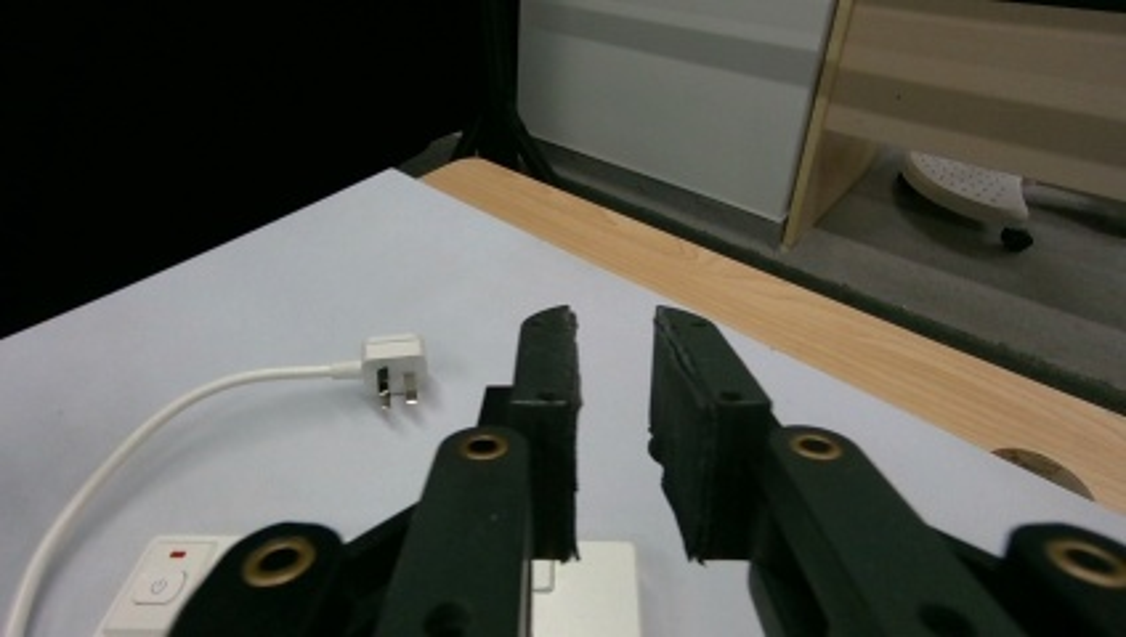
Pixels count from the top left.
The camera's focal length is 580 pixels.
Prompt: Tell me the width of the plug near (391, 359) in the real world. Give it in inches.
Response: 1.4 in

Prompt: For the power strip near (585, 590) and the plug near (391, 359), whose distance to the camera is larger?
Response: The plug

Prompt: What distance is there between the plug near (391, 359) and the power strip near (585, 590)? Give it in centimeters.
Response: 16.2 cm

